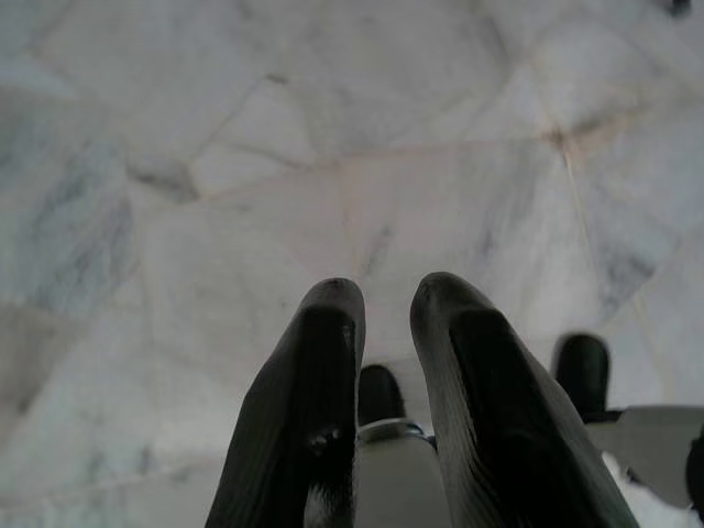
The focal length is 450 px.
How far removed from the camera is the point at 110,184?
0.727m

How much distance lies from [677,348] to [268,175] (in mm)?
702

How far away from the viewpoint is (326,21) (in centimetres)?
80.2

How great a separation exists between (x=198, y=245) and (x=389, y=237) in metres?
0.304

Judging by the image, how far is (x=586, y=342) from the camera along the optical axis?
0.678m

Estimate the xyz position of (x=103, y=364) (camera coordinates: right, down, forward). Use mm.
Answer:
(-388, 156, 680)

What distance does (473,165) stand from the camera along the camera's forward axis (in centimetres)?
72.8

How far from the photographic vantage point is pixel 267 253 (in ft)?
2.319

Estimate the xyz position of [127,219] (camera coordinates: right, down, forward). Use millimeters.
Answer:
(-368, -70, 712)

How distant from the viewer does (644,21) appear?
32.38 inches

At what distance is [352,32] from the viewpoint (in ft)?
2.612

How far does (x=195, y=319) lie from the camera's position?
69.4 cm

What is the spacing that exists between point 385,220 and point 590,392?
1.290 ft

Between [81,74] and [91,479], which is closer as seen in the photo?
[91,479]

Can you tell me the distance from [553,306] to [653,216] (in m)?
0.229

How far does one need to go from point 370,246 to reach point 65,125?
1.906 feet

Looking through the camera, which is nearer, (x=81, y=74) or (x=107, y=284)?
(x=107, y=284)

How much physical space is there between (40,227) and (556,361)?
0.843m

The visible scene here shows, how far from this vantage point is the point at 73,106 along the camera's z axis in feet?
2.617

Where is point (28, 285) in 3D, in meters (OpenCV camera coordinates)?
(-0.513, 0.035, 0.691)

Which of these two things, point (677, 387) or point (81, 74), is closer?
point (677, 387)
